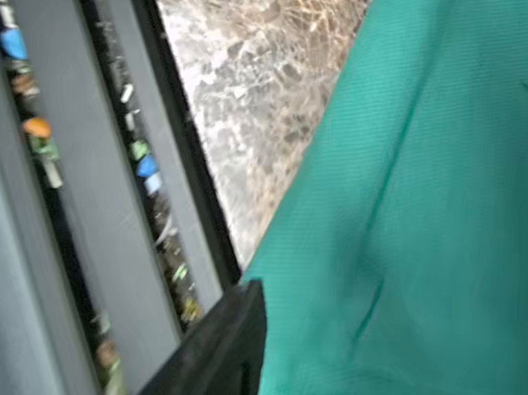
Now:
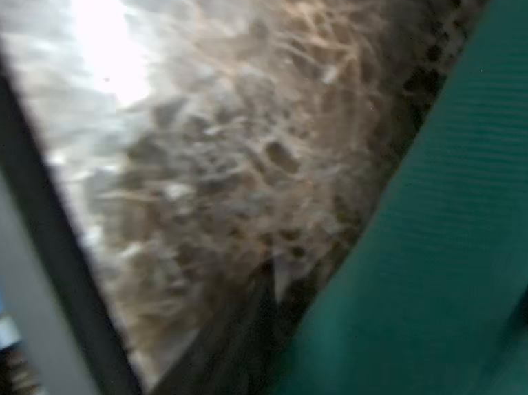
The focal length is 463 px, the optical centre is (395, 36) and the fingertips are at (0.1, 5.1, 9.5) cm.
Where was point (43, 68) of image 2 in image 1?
[180, 31]
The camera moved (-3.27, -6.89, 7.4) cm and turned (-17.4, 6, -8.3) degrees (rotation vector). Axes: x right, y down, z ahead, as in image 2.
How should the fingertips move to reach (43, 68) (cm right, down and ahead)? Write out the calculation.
In image 1: (180, 31)
Lens distortion: small
Without the rotation = (180, 31) rotated by (17.4, -6, 8.3) degrees = (115, -159)
Shift in y = -159 - 68 = -227 px
Pixels from centre = -159 - 36 = -195 px
Depth = (focal length * move down - pixels from centre * move ahead) / shift = (463 * (-6.89) - (-195) * 7.4) / (-227) = (-3190.07 - (-1443)) / (-227) = -1747.07 / (-227) = 7.7 cm
Right of the camera = (x - centre x) * depth / focal length = (43 - 395) * 7.7 / 463 = -5.9 cm
Down from the camera = (y - centre y) * depth / focal length = (68 - 36) * 7.7 / 463 = 0.5 cm
Offset = (right, down, depth) - fingertips = (-5.9, 0.5, 7.7) - (0.1, 5.1, 9.5) = (-6.0, -4.6, -1.8) cm
Between the fingers? no
